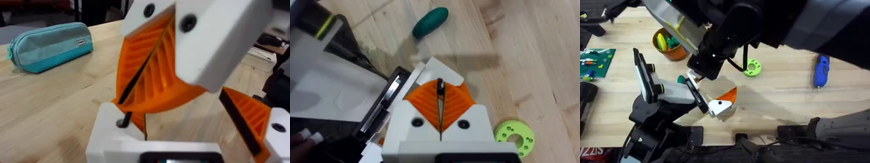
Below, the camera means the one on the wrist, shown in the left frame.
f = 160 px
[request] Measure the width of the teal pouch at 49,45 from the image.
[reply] 101 mm.
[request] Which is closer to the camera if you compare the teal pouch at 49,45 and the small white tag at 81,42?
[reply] The teal pouch.
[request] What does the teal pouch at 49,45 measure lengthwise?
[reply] 217 mm.
